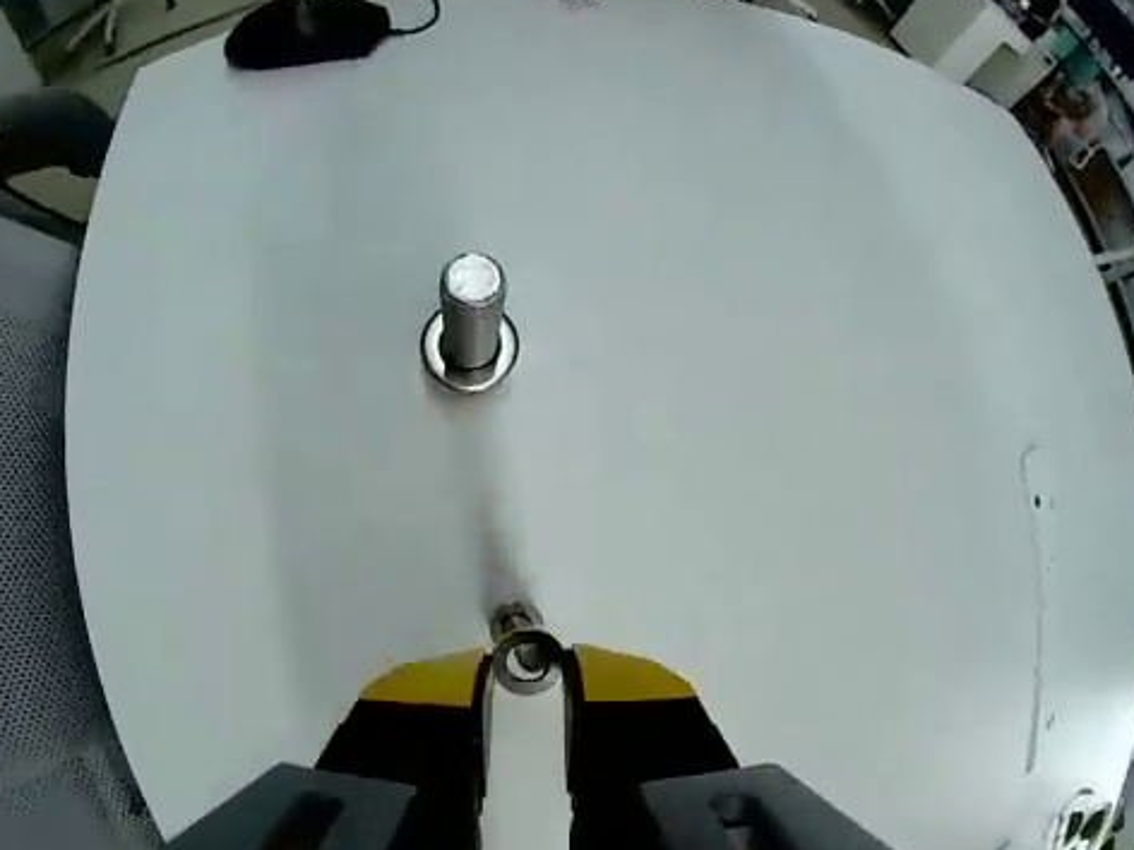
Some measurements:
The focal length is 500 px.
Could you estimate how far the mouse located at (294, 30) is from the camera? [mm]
Close to 216 millimetres.
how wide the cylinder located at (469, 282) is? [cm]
I'd estimate 1.8 centimetres.
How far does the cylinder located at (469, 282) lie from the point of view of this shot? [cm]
It's about 14.1 centimetres away.
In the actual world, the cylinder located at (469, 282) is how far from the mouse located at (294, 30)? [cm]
Roughly 24.1 centimetres.
